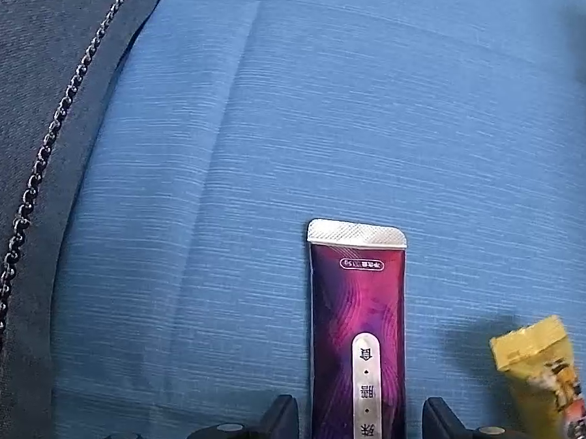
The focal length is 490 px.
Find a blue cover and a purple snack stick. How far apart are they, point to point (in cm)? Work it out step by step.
Blue cover: pixel (376, 115), depth ~ 23.0 cm
Purple snack stick: pixel (358, 376), depth ~ 17.6 cm
Difference across the image ~ 11.9 cm
Depth difference = 23.0 - 17.6 = 5.4 cm
Distance = sqrt(difference across the image**2 + depth difference**2) = sqrt(11.9**2 + 5.4**2) = 13.1 cm
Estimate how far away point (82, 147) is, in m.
0.19
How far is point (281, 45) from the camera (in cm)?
23.4
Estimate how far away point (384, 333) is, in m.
0.18
